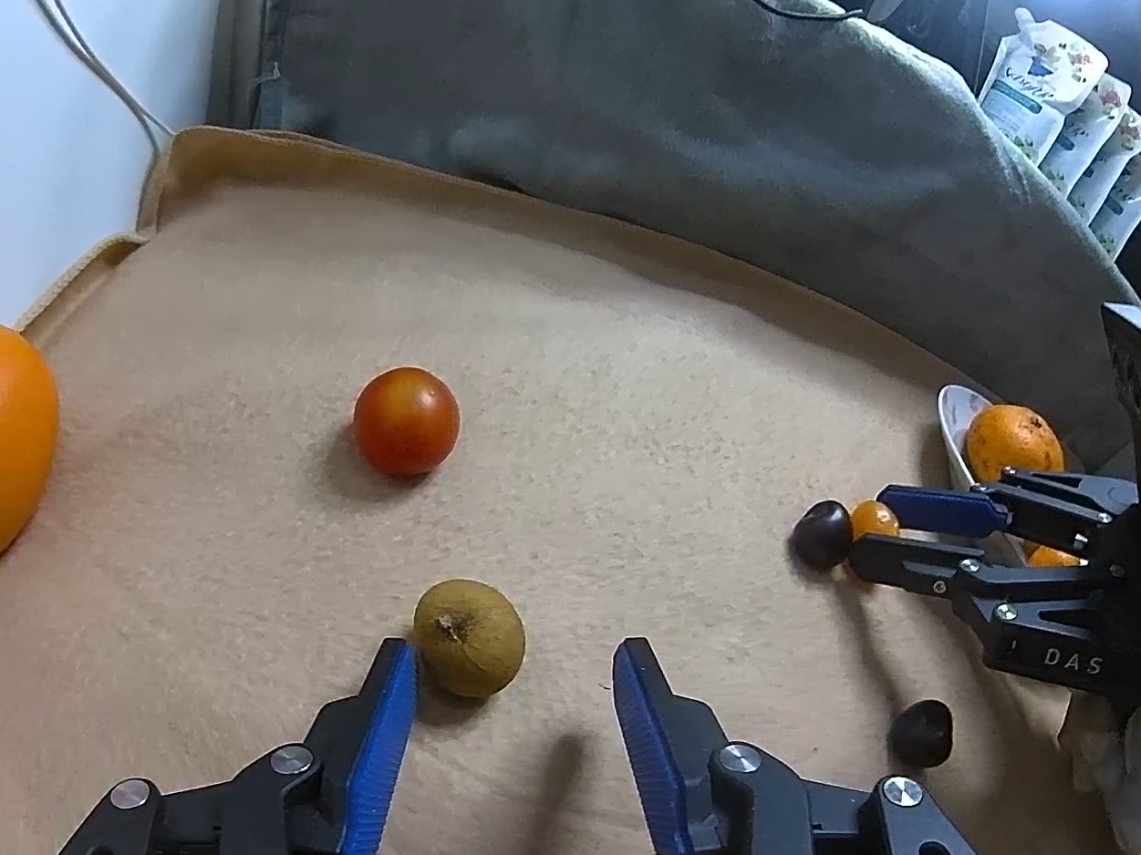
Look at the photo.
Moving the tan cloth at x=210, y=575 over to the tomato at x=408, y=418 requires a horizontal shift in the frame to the right.
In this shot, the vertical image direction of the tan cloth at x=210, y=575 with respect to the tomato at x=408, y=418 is down.
